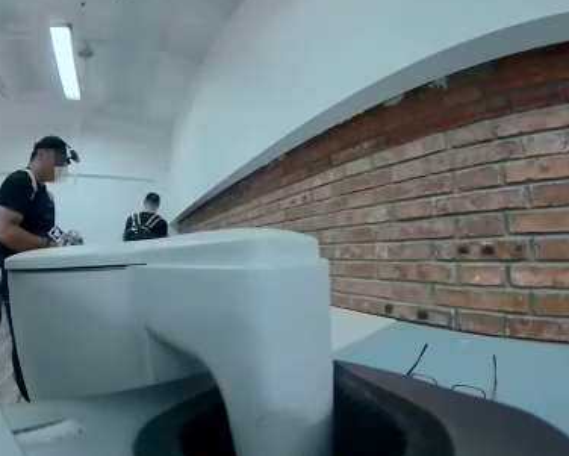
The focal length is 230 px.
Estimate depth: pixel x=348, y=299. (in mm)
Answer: 735 millimetres
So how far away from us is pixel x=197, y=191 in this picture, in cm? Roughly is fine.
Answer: 188 centimetres
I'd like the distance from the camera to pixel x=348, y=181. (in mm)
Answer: 778 millimetres
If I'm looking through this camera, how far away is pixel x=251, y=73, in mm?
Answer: 1173 millimetres
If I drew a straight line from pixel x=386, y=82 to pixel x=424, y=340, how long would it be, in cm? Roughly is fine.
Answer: 67 centimetres
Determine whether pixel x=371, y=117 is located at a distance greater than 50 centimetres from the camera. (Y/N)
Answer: Y
